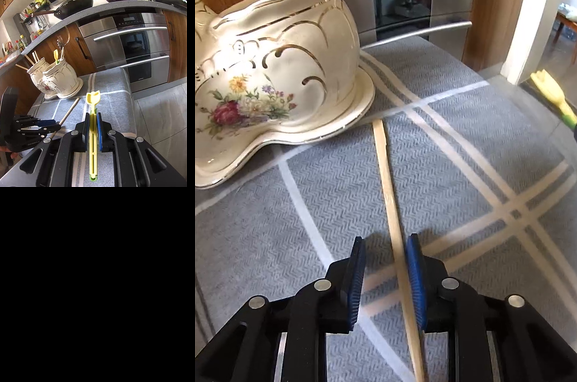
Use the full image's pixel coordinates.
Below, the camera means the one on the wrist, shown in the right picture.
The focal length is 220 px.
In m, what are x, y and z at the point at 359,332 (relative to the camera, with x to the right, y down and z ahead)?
(-0.016, 0.081, 0.106)

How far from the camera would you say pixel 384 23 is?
42.9 cm

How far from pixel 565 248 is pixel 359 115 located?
181 mm

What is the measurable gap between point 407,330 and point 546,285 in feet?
0.317

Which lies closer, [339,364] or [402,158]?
[339,364]

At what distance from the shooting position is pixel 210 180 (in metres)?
0.130

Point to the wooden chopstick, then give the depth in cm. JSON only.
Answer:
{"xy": [393, 211], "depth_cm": 13.9}

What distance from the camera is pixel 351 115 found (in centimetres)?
14.6

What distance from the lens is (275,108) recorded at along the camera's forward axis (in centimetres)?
11.3

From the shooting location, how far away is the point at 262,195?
148mm

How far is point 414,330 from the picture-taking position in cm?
10.6

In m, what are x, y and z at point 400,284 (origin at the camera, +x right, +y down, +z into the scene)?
(0.008, 0.054, 0.119)

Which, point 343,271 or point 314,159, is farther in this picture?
point 314,159

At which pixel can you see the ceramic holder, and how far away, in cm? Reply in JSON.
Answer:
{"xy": [238, 74], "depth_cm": 8.6}

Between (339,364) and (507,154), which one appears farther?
(507,154)

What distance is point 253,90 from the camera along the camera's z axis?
9.6 cm

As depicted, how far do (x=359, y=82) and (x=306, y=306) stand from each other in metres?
0.156

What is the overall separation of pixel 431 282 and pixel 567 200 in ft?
0.470

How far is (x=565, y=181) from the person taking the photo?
141 mm
